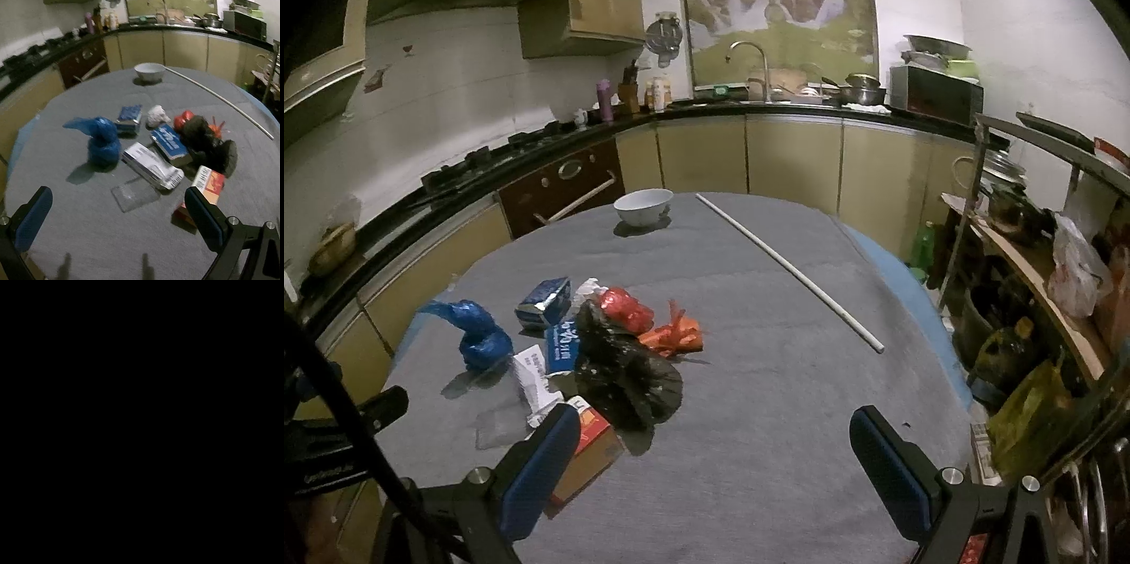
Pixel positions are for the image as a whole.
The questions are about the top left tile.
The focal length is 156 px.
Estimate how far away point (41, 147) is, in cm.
39.7
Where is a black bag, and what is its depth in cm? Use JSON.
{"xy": [209, 138], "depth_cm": 24.6}
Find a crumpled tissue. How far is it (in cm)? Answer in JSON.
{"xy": [155, 118], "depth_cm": 35.9}
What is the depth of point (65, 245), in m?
0.21
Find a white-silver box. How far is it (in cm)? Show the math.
Pixel: (151, 165)
Opposite edges: (144, 178), (159, 156)
Apparent span = √((159 - 144)² + (178 - 156)²) = 27 px
Physical span ≈ 5.2 cm
Distance = focal length × physical span / apparent span = 156 × 5.2 / 27 = 30.0 cm
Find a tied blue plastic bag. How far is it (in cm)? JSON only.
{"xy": [103, 143], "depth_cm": 28.7}
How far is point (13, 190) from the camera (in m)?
0.30
